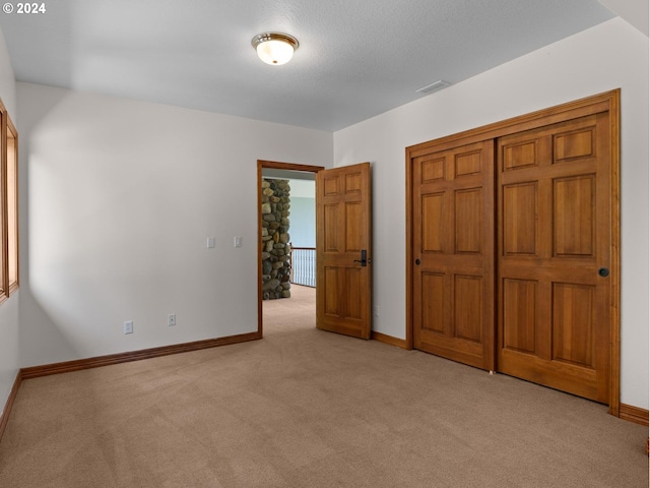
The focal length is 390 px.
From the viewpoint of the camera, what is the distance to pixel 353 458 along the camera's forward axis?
2084 millimetres

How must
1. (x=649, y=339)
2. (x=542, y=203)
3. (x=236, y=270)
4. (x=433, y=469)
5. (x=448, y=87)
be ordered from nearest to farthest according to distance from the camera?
(x=433, y=469), (x=649, y=339), (x=542, y=203), (x=448, y=87), (x=236, y=270)

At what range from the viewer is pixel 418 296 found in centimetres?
411

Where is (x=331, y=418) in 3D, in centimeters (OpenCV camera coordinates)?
(4, 115, 255)

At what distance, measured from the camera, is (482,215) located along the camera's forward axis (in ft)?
11.4

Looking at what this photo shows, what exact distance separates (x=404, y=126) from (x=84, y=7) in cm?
300

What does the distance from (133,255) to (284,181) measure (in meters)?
4.72

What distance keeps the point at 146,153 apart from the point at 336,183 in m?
2.22

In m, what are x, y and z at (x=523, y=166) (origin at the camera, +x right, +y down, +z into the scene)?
(1.63, -0.64, 3.18)

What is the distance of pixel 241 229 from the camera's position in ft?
15.0

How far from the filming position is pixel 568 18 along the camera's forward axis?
255cm

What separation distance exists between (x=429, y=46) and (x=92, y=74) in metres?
2.80

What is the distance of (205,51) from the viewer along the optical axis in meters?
2.94

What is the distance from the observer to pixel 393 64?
3209 mm

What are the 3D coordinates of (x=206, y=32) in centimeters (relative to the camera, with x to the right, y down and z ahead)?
(-81, -145, 265)

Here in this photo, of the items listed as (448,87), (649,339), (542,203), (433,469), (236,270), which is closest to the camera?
(433,469)

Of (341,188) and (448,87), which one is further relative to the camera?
(341,188)

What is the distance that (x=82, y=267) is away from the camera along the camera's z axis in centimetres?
366

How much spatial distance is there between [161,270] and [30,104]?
6.20 ft

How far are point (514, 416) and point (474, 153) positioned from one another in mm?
2203

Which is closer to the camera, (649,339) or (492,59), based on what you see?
(649,339)

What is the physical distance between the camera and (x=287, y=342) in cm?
450

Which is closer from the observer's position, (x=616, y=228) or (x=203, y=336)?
(x=616, y=228)
